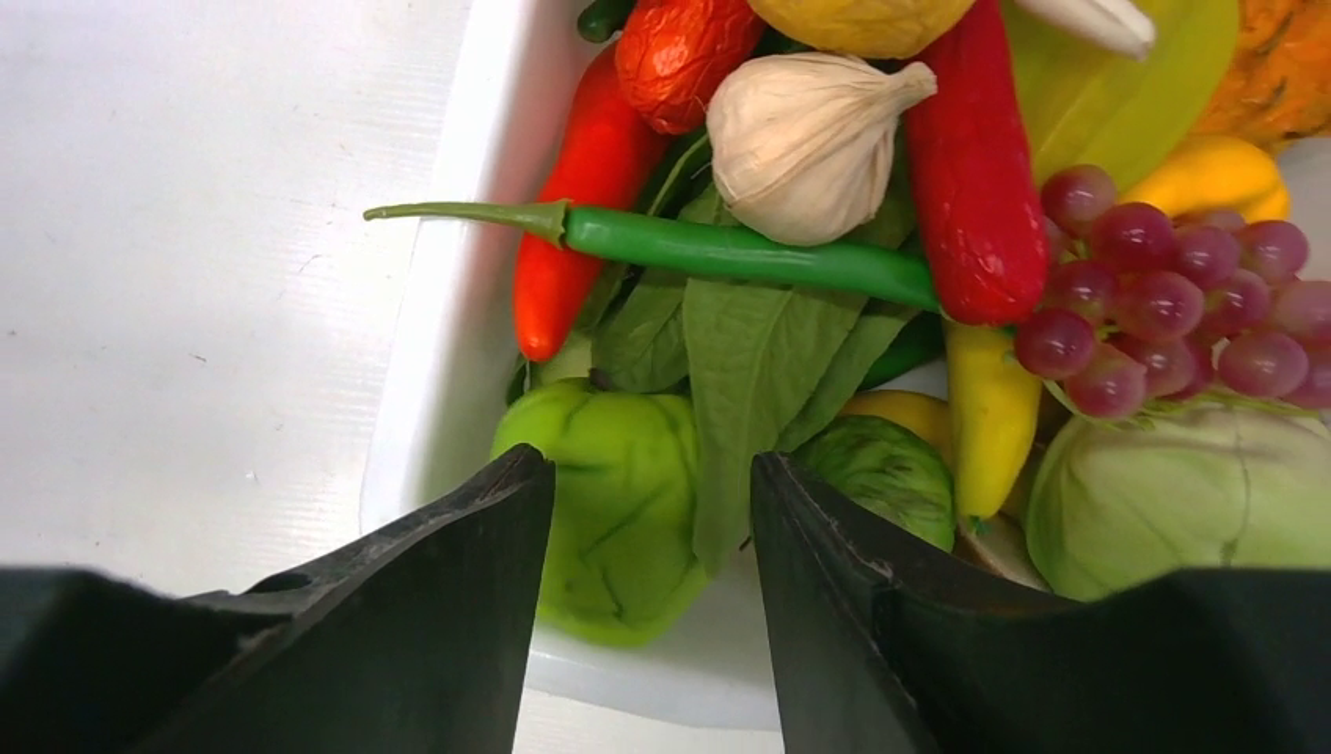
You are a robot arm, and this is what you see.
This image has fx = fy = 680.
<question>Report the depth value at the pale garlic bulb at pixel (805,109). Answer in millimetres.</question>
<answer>Roughly 151 mm.</answer>
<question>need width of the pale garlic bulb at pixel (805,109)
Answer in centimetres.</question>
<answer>Roughly 4 cm.</answer>
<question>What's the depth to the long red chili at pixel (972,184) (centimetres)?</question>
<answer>Roughly 17 cm.</answer>
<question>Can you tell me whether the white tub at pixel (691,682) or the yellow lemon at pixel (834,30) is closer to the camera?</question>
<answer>The yellow lemon.</answer>
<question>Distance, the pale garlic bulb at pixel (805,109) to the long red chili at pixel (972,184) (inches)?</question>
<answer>Roughly 2 in.</answer>
